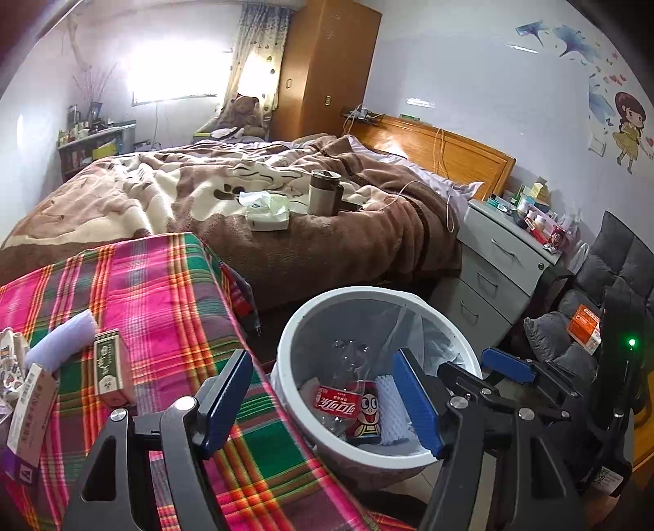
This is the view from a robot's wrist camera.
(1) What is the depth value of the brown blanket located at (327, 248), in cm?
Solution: 59.7 centimeters
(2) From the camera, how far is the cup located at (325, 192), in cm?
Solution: 64.4 centimeters
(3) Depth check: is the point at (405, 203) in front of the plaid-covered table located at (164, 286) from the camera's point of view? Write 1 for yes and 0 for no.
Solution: 0
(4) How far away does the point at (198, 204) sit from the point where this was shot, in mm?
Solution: 575 millimeters
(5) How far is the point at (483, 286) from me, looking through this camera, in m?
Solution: 0.792 meters
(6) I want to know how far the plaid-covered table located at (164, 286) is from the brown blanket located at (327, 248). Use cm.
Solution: 39.6 centimeters
